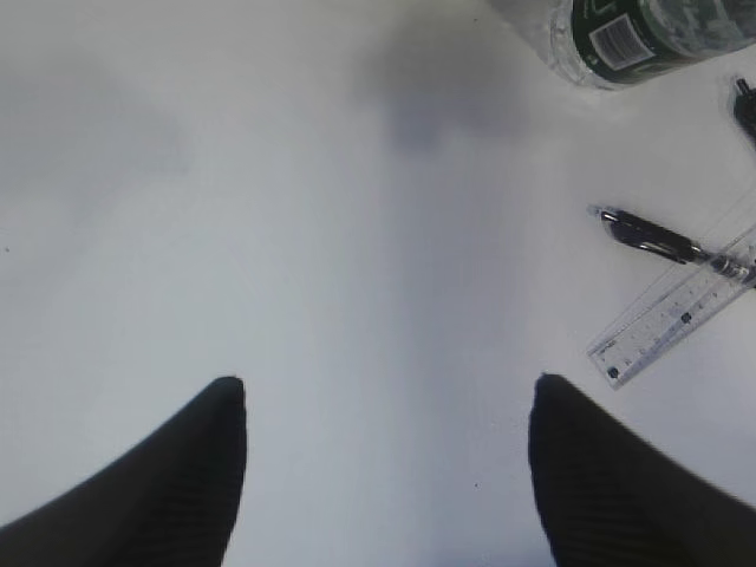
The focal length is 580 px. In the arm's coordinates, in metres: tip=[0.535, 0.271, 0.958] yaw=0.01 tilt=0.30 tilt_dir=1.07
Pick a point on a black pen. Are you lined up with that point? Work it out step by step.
Black pen: pixel (656, 232)
Where the gripper would land: (330, 287)
Offset right in the image ≈ 0.176 m
Offset up in the image ≈ 0.029 m
Image right, in the arm's axes = (cos(yaw), sin(yaw)) = (cos(0.01), sin(0.01)) = (1.000, 0.010)
Image up, in the arm's axes = (-sin(yaw), cos(yaw)) = (-0.010, 1.000)
Move = offset right * image right + offset up * image up = 0.176 * (1.000, 0.010) + 0.029 * (-0.010, 1.000) = (0.176, 0.031) m
Target = tip + move = (0.535, 0.271) + (0.176, 0.031) = (0.711, 0.302) m
Length of the move = sqrt(0.176^2 + 0.031^2) = 0.179 m
Lined up (within 0.02 m)? 0.179 >= 0.02, so no
